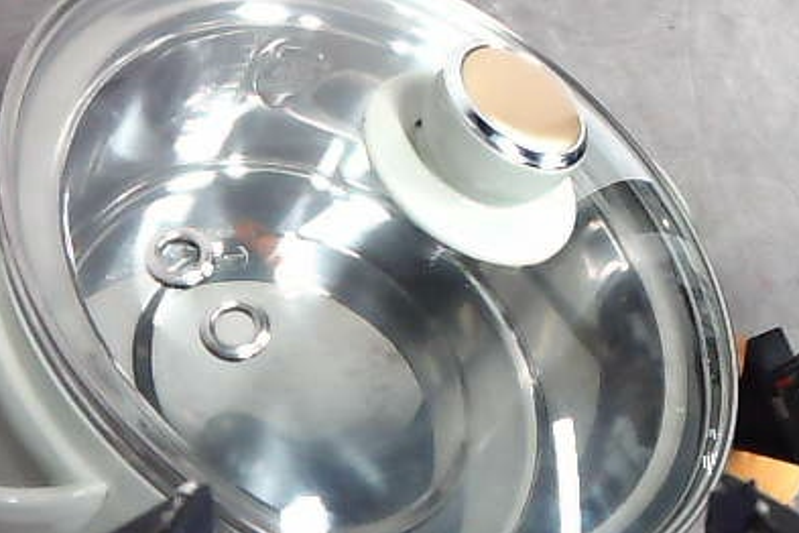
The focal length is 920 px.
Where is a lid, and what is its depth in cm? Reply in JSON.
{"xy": [358, 277], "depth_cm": 41.5}
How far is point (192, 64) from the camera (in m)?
0.301
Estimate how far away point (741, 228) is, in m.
0.652
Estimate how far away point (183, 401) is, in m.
0.359
